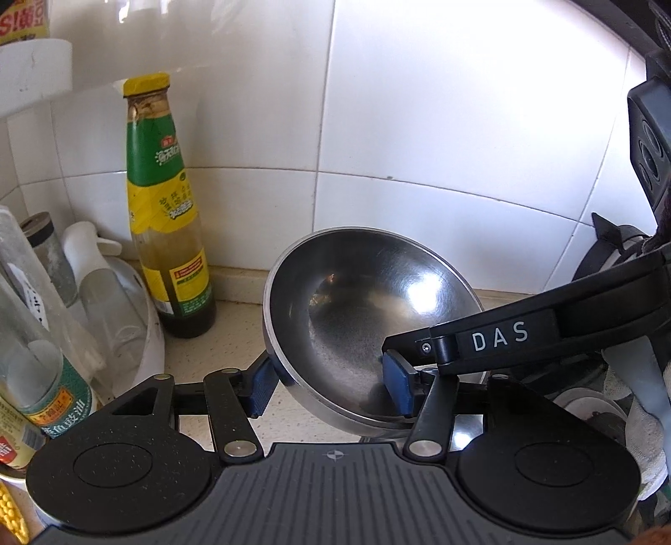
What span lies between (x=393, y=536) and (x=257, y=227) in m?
0.31

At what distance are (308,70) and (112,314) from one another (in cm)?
28.5

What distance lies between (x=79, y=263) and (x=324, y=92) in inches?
12.22

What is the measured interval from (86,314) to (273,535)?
31.0 centimetres

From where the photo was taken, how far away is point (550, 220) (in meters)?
0.30

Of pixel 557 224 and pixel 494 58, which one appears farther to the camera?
pixel 557 224

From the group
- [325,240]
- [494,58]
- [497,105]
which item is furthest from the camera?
[497,105]

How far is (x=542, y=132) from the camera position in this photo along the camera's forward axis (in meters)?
0.24

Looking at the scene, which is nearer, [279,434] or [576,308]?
[576,308]

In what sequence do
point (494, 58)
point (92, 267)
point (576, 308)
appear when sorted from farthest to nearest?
1. point (92, 267)
2. point (494, 58)
3. point (576, 308)

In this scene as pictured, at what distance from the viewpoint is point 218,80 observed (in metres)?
0.22

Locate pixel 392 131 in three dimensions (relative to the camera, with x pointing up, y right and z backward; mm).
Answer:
(136, 52, -253)

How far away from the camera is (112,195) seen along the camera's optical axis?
28.7 centimetres

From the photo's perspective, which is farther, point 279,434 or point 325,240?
point 279,434

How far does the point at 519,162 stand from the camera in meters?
0.26

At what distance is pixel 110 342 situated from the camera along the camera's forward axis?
9.03 inches

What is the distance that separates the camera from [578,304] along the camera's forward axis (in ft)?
0.18

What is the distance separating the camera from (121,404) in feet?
0.23

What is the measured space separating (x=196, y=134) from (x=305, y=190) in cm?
12.2

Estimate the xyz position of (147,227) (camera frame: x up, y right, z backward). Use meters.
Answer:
(0.046, -0.154, -0.221)

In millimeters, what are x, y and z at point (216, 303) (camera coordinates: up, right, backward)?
(-25, -143, -362)

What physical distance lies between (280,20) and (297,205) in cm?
18.2

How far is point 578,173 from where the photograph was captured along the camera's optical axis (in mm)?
258
